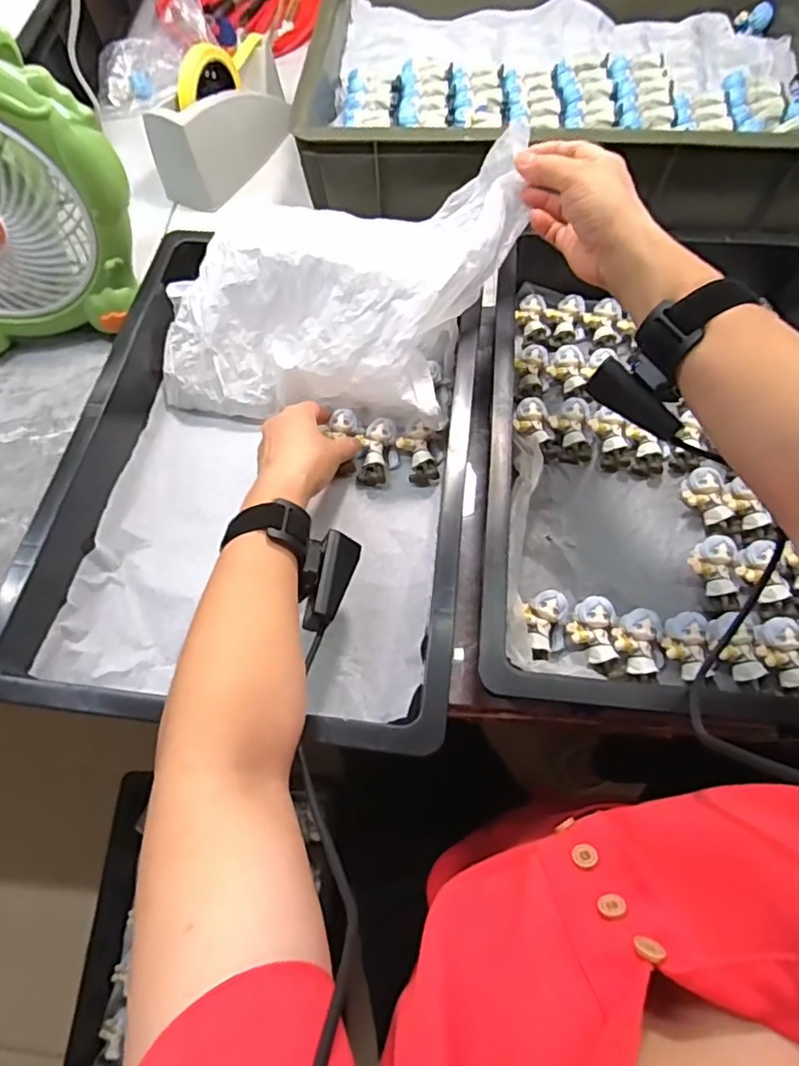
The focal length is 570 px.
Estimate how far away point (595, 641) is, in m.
0.43
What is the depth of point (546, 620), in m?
0.43
